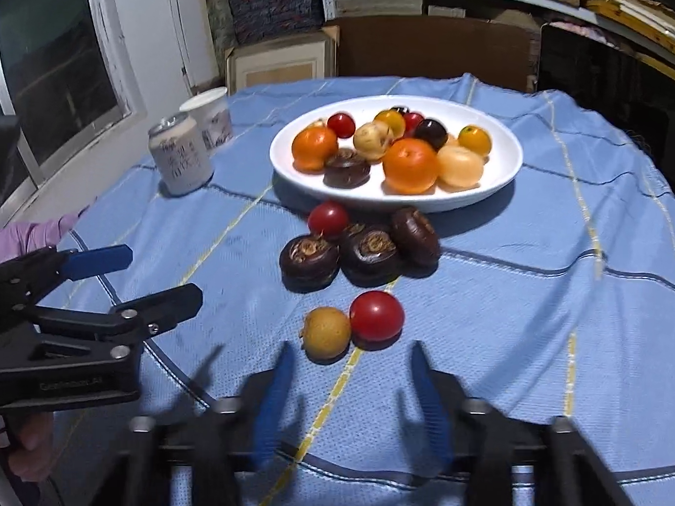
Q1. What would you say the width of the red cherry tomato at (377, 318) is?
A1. Approximately 3.0 centimeters.

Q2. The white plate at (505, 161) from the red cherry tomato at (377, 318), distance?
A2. I get 21.6 centimeters.

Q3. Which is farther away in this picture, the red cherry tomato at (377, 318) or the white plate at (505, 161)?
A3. The white plate is the farther one.

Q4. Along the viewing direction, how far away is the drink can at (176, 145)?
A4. About 26.6 centimeters from the camera.

